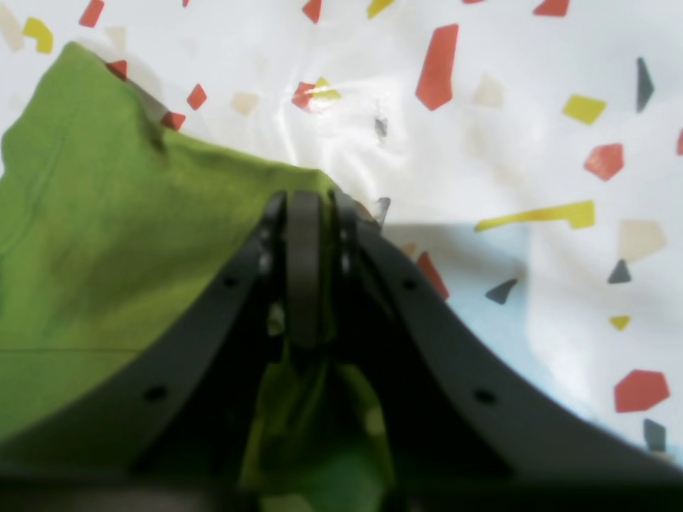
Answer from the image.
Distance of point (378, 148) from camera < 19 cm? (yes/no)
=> Yes
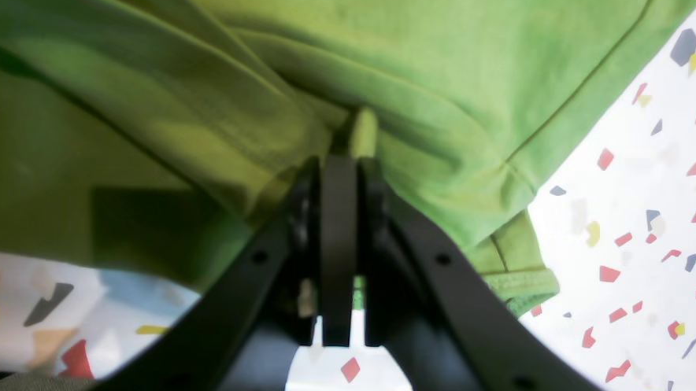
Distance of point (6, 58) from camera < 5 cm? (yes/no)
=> No
